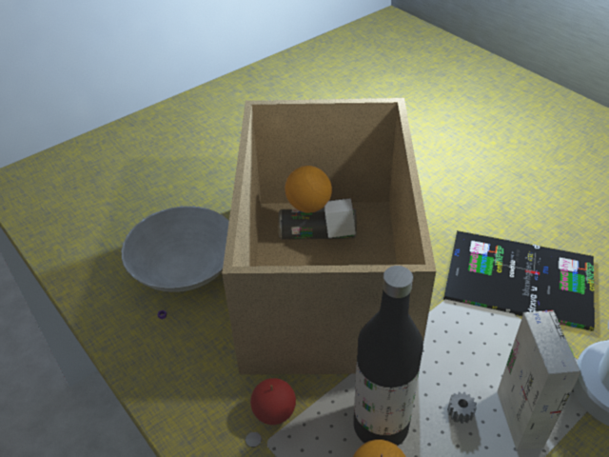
### Check if the bottle @ (387,364) is closer to camera than the block @ (340,218). Yes or no?
Yes

### Camera distance of the can @ (306,225) (centimetres)? Roughly is fine. Spell it out.
One hundred nine centimetres

### When you look at this picture and think about how far things are from the camera, which would you say is nearer, the spot at (589,270) or the gear @ (459,405)?
The gear @ (459,405)

### Estimate the distance between the camera and the spot at (192,211). In centimetres, please. Roughly is fine. Spell it out.
One hundred thirteen centimetres

### Of the spot at (409,254) and the spot at (566,347), which sits deeper in the scene?
The spot at (409,254)

### Determine the distance from the block @ (340,218) to the spot at (589,270). In centimetres, please. Roughly is fine. Spell it out.
Forty-two centimetres

